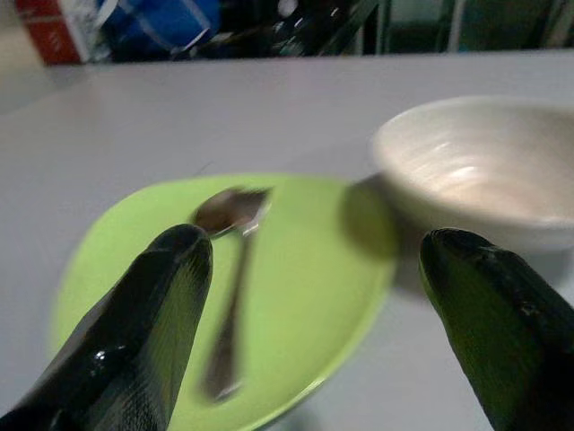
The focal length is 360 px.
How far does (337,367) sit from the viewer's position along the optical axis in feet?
0.617

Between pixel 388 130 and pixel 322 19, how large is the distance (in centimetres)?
80.9

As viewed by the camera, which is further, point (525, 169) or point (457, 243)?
point (525, 169)

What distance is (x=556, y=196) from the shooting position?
246mm

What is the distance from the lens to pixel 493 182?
280mm

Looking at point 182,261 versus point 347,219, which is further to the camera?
point 347,219

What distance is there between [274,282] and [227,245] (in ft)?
0.172

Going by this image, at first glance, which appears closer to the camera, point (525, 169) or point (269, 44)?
point (525, 169)

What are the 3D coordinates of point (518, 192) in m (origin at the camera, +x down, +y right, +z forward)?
(-0.015, 0.169, 0.266)

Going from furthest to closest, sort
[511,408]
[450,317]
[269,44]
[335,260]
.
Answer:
[269,44] → [335,260] → [450,317] → [511,408]

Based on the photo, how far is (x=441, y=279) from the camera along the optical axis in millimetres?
92

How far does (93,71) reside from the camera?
0.829 metres

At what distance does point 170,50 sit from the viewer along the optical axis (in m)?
0.898

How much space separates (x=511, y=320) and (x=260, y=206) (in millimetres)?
235

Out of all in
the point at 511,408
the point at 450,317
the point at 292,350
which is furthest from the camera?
the point at 292,350

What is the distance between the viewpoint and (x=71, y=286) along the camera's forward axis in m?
0.241

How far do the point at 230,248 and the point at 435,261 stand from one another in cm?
19.0

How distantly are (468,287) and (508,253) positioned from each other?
0.011 metres

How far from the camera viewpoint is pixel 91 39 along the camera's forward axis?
907 mm

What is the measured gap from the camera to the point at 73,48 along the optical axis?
905mm

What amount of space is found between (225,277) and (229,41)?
0.840 metres

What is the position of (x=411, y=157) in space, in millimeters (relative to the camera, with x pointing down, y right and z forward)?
(-44, 98, 289)

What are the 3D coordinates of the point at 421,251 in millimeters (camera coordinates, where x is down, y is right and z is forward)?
(11, 37, 102)
